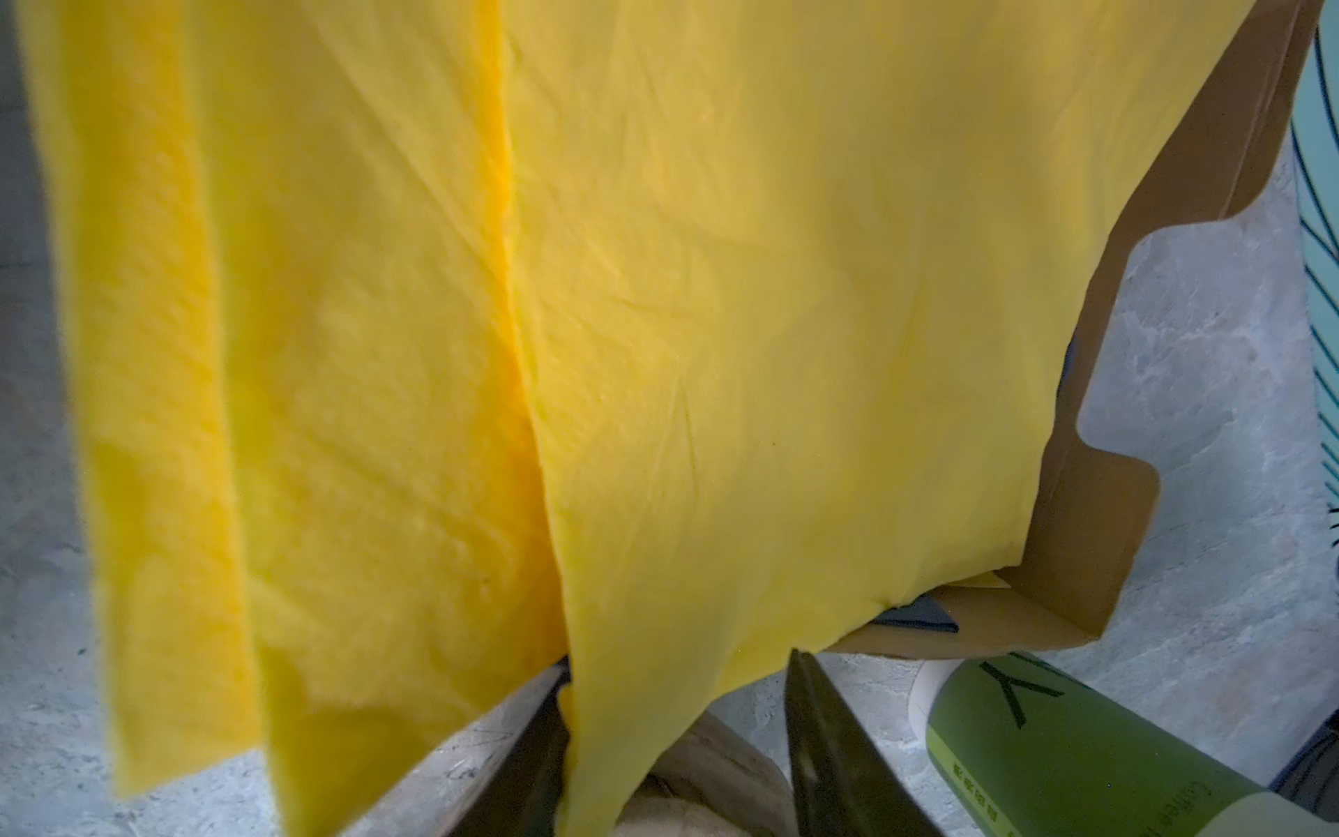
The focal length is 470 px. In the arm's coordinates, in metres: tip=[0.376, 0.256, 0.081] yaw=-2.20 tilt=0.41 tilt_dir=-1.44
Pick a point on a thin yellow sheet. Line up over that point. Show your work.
Thin yellow sheet: pixel (820, 193)
Going straight down, the gripper lands at: (683, 681)
Gap right in the image ≈ 0.037 m
Gap up in the image ≈ 0.091 m
Image right, in the arm's axes = (cos(yaw), sin(yaw)) = (cos(-2.20), sin(-2.20)) = (-0.589, -0.808)
Image up, in the arm's axes = (-sin(yaw), cos(yaw)) = (0.808, -0.589)
Move = gap right * image right + gap up * image up = 0.037 * (-0.589, -0.808) + 0.091 * (0.808, -0.589) = (0.052, -0.083) m
Target = tip + move = (0.376, 0.256) + (0.052, -0.083) = (0.428, 0.173) m
Length of the move = sqrt(0.052^2 + (-0.083)^2) = 0.098 m
Lined up to begin with (within 0.02 m)? 0.098 >= 0.02, so no
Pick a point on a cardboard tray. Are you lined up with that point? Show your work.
Cardboard tray: pixel (1211, 169)
Going straight down, the gripper lands at: (683, 681)
Gap right in the image ≈ 0.195 m
Gap up in the image ≈ 0.112 m
Image right, in the arm's axes = (cos(yaw), sin(yaw)) = (cos(-2.20), sin(-2.20)) = (-0.589, -0.808)
Image up, in the arm's axes = (-sin(yaw), cos(yaw)) = (0.808, -0.589)
Move = gap right * image right + gap up * image up = 0.195 * (-0.589, -0.808) + 0.112 * (0.808, -0.589) = (-0.024, -0.224) m
Target = tip + move = (0.376, 0.256) + (-0.024, -0.224) = (0.352, 0.032) m
Length of the move = sqrt((-0.024)^2 + (-0.224)^2) = 0.225 m
Lined up (within 0.02 m)? 0.225 >= 0.02, so no
